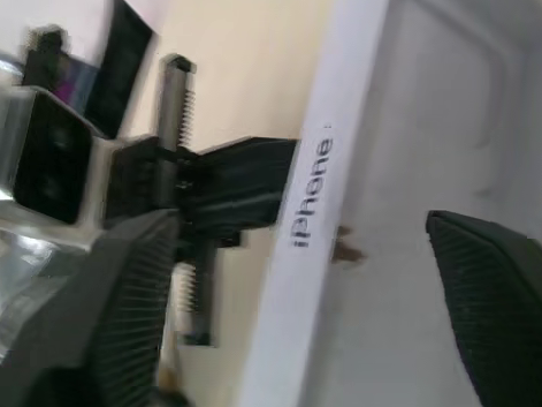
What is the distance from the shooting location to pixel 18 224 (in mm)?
155

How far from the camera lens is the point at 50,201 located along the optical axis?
0.154 meters

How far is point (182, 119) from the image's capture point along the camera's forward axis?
185mm

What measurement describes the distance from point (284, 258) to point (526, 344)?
55mm

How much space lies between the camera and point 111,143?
185 millimetres

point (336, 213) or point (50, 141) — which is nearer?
point (336, 213)

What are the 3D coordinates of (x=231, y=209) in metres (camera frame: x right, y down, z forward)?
(-0.015, 0.002, 0.174)

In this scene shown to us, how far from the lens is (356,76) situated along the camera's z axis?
0.359 ft

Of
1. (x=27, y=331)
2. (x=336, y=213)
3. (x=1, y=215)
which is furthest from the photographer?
(x=1, y=215)

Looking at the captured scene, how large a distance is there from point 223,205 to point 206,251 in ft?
0.087

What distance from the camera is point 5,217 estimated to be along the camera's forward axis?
0.478 feet

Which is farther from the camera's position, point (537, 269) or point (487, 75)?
point (487, 75)

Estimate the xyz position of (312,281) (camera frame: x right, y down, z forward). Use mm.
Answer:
(9, 17, 103)

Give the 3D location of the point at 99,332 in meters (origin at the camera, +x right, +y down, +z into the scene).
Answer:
(-0.023, 0.017, 0.061)

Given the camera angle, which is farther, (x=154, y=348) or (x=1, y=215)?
(x=1, y=215)

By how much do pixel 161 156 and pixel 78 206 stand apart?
0.037 m

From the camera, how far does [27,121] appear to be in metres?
0.139

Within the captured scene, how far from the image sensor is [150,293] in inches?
3.09

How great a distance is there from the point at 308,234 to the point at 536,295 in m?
0.051

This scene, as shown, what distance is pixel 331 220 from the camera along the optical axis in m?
0.103

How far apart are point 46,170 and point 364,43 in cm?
11.0

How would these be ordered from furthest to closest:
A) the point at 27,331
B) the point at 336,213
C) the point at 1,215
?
the point at 1,215, the point at 336,213, the point at 27,331
